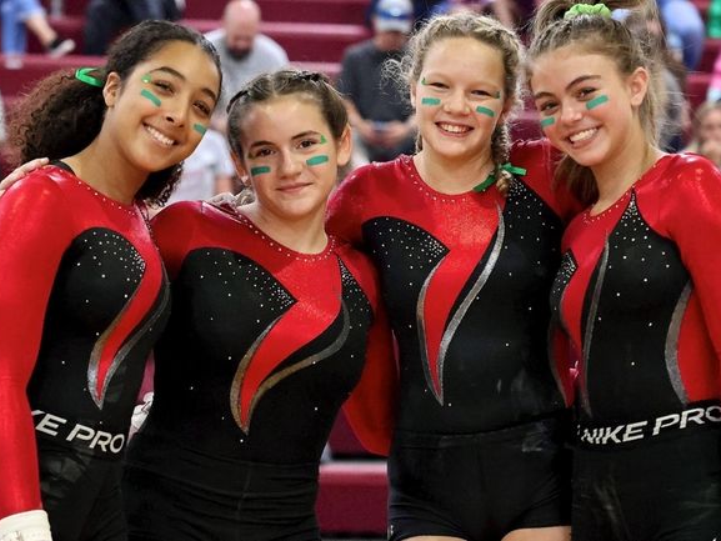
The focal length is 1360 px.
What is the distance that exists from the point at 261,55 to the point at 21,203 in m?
4.75

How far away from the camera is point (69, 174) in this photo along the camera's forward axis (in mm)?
2737

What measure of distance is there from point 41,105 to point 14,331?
626mm

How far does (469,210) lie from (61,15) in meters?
5.84

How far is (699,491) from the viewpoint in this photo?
8.85 feet

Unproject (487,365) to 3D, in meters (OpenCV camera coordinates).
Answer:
(0.28, 0.21, 2.98)

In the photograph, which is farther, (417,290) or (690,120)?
(690,120)

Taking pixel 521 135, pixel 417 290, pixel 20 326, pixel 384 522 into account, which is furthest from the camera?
pixel 521 135

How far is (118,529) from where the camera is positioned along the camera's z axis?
271 centimetres

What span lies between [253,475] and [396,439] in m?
0.37

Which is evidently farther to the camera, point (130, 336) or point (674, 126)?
point (674, 126)

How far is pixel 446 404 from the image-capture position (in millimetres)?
2982

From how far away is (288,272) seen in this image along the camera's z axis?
9.73 ft

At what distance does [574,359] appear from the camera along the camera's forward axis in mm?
3259

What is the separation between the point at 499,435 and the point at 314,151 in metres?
0.74

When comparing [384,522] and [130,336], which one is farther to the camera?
[384,522]

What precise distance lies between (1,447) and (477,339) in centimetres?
106

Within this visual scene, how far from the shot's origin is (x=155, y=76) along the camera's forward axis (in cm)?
283

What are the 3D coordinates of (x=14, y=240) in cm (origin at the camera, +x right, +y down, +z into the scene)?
(-65, -6, 256)

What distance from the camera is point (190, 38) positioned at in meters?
2.89

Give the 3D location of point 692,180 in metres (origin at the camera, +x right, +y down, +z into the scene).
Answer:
(0.67, -0.18, 2.74)

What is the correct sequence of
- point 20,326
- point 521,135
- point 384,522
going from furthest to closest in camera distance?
point 521,135 > point 384,522 > point 20,326

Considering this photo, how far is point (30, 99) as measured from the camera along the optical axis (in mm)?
2981
